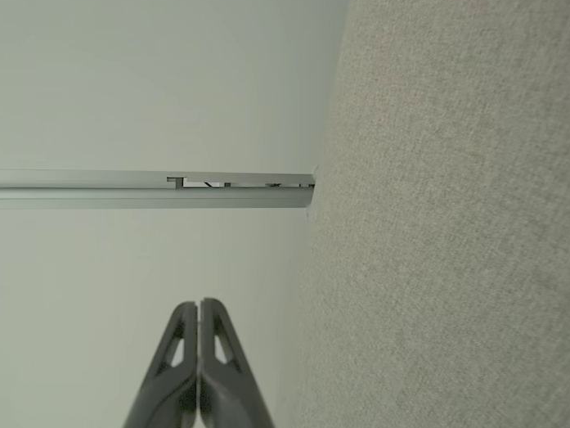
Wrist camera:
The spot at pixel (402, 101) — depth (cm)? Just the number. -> 28.0
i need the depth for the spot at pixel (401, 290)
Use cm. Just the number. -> 25.4
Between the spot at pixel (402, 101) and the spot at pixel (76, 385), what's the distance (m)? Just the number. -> 0.713
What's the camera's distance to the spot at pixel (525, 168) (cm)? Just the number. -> 18.3
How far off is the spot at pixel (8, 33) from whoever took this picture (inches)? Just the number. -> 18.8
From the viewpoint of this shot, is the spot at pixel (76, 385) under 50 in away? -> Yes.
